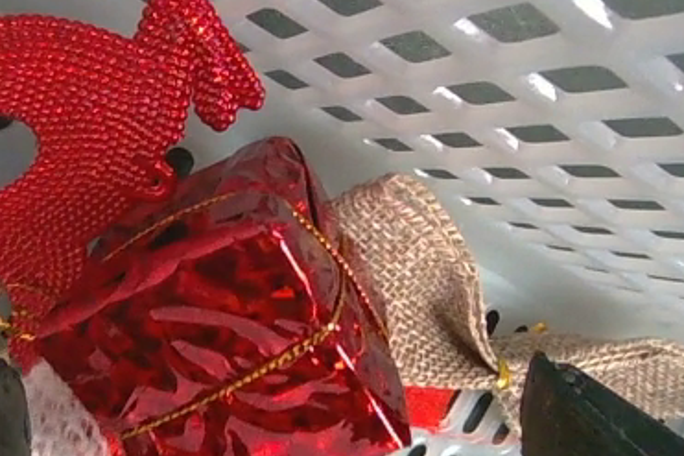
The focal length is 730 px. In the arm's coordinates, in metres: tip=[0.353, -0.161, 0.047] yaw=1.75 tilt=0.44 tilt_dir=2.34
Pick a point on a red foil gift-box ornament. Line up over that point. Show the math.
Red foil gift-box ornament: pixel (233, 362)
Where the gripper would land: (280, 401)
Offset right in the picture ≈ -0.009 m
Offset up in the picture ≈ 0.011 m
Picture right, in the arm's axes = (cos(yaw), sin(yaw)) = (cos(1.75), sin(1.75)) = (-0.178, 0.984)
Picture up, in the arm's axes = (-sin(yaw), cos(yaw)) = (-0.984, -0.178)
Move = offset right × picture right + offset up × picture up = -0.009 × (-0.178, 0.984) + 0.011 × (-0.984, -0.178) = (-0.009, -0.011) m
Target = tip + move = (0.353, -0.161) + (-0.009, -0.011) = (0.344, -0.172) m
Length of the move = √((-0.009)² + (-0.011)²) = 0.014 m
Lined up already (within 0.02 m)? 0.014 < 0.02, so yes
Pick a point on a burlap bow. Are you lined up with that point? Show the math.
Burlap bow: pixel (397, 229)
Where the gripper would land: (280, 401)
Offset right in the picture ≈ 0.026 m
Offset up in the picture ≈ 0.016 m
Picture right, in the arm's axes = (cos(yaw), sin(yaw)) = (cos(1.75), sin(1.75)) = (-0.178, 0.984)
Picture up, in the arm's axes = (-sin(yaw), cos(yaw)) = (-0.984, -0.178)
Move = offset right × picture right + offset up × picture up = 0.026 × (-0.178, 0.984) + 0.016 × (-0.984, -0.178) = (-0.020, 0.023) m
Target = tip + move = (0.353, -0.161) + (-0.020, 0.023) = (0.333, -0.138) m
Length of the move = √((-0.020)² + 0.023²) = 0.030 m
Lined up (within 0.02 m)? 0.030 ≥ 0.02, so no
